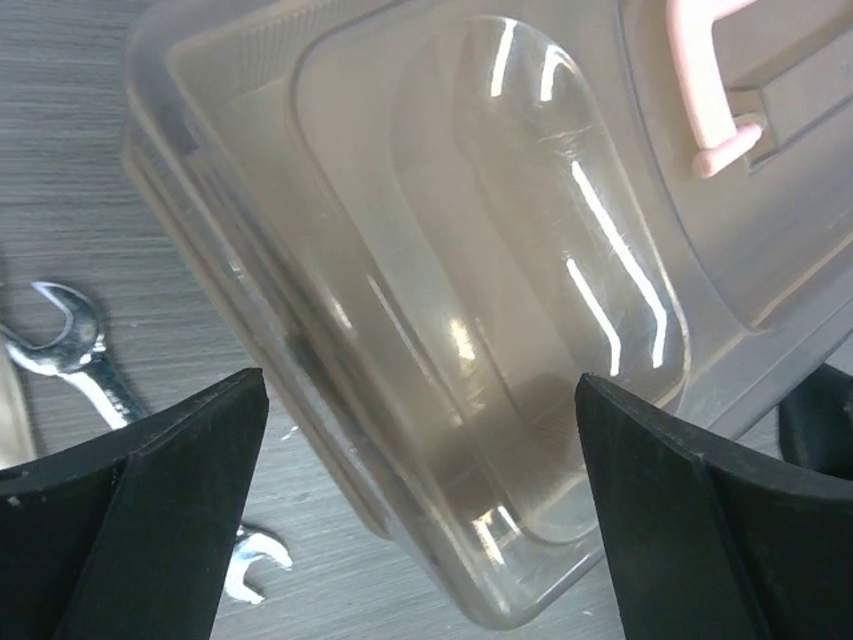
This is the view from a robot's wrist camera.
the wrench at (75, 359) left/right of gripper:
Left
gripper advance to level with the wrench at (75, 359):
8.0 centimetres
